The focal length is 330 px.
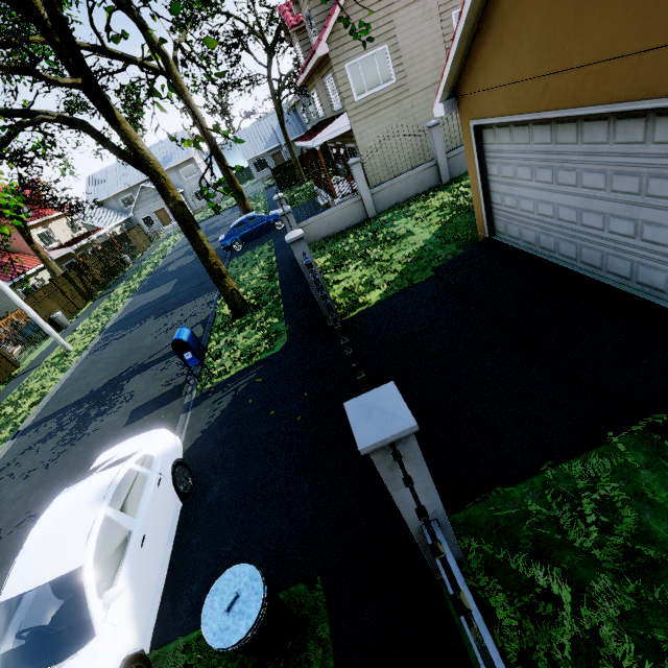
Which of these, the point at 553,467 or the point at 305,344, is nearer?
the point at 553,467

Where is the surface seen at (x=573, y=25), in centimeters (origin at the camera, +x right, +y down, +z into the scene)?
(294, -378, 410)

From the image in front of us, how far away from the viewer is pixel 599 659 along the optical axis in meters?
2.72

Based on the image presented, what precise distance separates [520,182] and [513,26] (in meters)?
2.37

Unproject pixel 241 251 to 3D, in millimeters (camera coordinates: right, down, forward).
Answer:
(-5376, -4829, 19438)

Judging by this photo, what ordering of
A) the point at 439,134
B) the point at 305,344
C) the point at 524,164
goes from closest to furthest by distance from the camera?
the point at 524,164 → the point at 305,344 → the point at 439,134

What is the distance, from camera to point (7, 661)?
12.4 ft

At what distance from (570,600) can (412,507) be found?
1678 mm

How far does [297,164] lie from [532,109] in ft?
89.6

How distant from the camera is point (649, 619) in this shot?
268 cm

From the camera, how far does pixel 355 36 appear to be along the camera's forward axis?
19.0ft

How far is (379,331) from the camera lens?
7.53m

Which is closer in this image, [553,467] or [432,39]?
[553,467]

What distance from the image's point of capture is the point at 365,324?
26.2 feet

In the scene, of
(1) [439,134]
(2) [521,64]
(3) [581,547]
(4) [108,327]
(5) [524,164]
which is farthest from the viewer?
(4) [108,327]

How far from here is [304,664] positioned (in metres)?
3.41

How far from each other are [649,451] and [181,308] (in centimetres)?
1576

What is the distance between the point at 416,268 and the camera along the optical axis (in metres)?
9.09

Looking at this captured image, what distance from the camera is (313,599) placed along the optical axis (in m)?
3.89

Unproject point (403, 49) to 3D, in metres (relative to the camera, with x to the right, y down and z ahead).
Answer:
(3.01, -12.35, 14.50)

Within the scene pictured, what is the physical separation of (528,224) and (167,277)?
2113 centimetres

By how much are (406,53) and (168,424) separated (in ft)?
57.0
